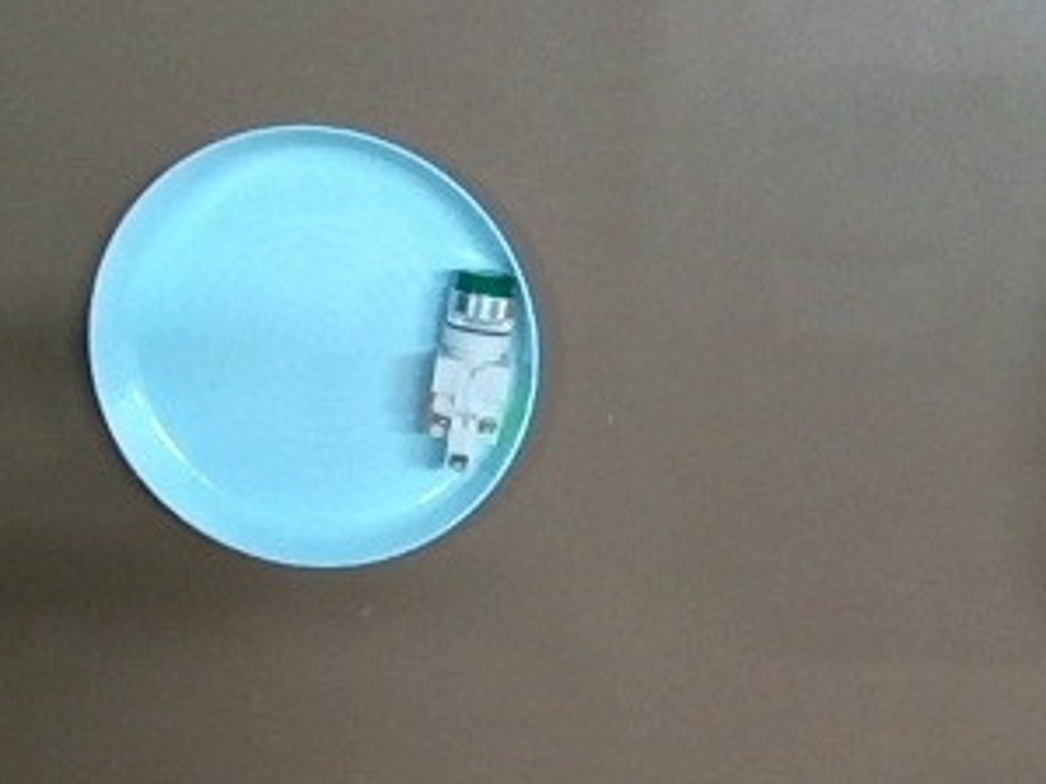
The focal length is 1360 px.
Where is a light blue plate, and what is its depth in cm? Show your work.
Pixel: (271, 285)
Endpoints: (92, 346), (536, 346)
Span in the image = 536 - 92 = 444 px
True span ~ 18.4 cm
Distance = focal length * true span / span in the image = 1360 * 18.4 / 444 = 56.4 cm
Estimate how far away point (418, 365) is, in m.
0.58
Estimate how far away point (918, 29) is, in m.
0.55
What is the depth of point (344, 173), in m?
0.55
